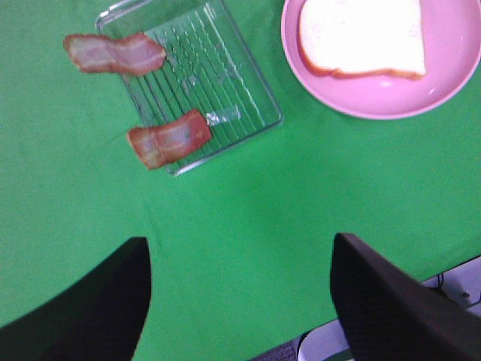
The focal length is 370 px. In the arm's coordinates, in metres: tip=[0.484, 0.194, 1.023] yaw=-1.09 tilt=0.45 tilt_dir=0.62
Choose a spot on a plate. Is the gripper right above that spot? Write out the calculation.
Plate: at (452, 22)
Spot straight below the gripper: (250, 214)
Gap right in the image ~ 0.220 m
Gap up in the image ~ 0.214 m
Image right, in the arm's axes = (cos(yaw), sin(yaw)) = (cos(-1.09), sin(-1.09)) = (0.462, -0.887)
Image up, in the arm's axes = (-sin(yaw), cos(yaw)) = (0.887, 0.462)
Move = gap right * image right + gap up * image up = 0.220 * (0.462, -0.887) + 0.214 * (0.887, 0.462) = (0.291, -0.096) m
Goal = tip + move = (0.484, 0.194) + (0.291, -0.096) = (0.775, 0.098) m
Distance to move = sqrt(0.291**2 + (-0.096)**2) = 0.306 m
Lined up (within 0.02 m)? 0.306 >= 0.02, so no
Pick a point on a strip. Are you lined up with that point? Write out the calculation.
Strip: at (136, 56)
Spot straight below the gripper: (250, 214)
Gap right in the image ~ -0.134 m
Gap up in the image ~ 0.180 m
Image right, in the arm's axes = (cos(yaw), sin(yaw)) = (cos(-1.09), sin(-1.09)) = (0.462, -0.887)
Image up, in the arm's axes = (-sin(yaw), cos(yaw)) = (0.887, 0.462)
Move = gap right * image right + gap up * image up = -0.134 * (0.462, -0.887) + 0.180 * (0.887, 0.462) = (0.098, 0.202) m
Goal = tip + move = (0.484, 0.194) + (0.098, 0.202) = (0.582, 0.396) m
Distance to move = sqrt(0.098**2 + 0.202**2) = 0.225 m
Lined up (within 0.02 m)? 0.225 >= 0.02, so no
